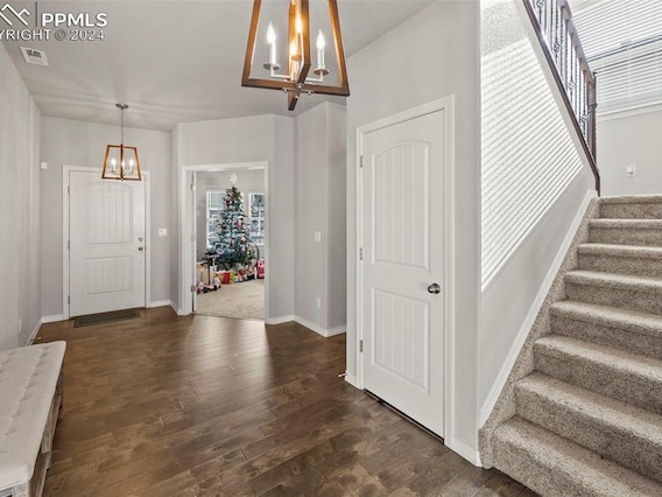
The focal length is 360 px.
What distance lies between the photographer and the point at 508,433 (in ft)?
6.48

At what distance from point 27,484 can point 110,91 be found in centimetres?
375

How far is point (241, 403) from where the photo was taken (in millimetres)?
2712

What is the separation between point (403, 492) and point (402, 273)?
1.29 metres

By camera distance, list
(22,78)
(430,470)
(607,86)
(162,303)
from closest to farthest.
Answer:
(430,470) < (22,78) < (607,86) < (162,303)

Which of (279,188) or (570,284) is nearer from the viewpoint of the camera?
(570,284)

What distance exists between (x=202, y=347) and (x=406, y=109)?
310cm

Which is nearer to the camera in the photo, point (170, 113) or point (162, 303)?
point (170, 113)

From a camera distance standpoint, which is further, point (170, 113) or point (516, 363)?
point (170, 113)

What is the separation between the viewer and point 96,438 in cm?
228

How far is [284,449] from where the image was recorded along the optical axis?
2.16m

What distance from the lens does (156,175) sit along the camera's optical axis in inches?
219

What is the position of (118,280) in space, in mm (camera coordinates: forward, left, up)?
(5383, 3134, -472)

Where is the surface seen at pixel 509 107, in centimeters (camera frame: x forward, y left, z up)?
(221, -109, 86)

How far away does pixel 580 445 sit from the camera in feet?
6.00

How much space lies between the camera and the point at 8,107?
9.71ft

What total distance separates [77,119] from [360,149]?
4.26 m

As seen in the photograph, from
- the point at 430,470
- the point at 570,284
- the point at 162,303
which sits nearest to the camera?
the point at 430,470

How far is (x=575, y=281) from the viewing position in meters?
2.48

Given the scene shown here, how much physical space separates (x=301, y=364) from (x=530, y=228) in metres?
2.27

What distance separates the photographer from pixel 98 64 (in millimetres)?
3212

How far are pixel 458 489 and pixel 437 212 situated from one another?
1515 millimetres

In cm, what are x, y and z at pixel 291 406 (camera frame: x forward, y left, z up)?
(265, 28, -115)
